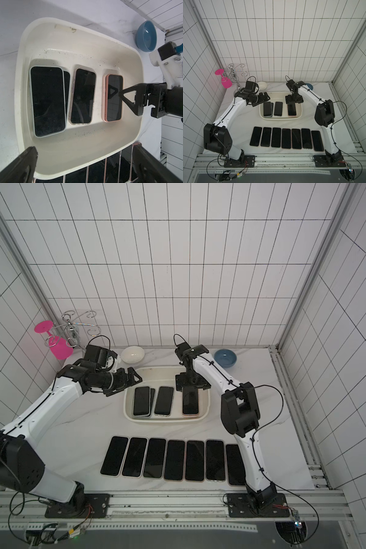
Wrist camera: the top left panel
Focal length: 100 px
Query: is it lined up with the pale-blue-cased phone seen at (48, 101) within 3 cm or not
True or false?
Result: false
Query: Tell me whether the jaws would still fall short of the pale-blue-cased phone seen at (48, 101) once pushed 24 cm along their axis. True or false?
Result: false
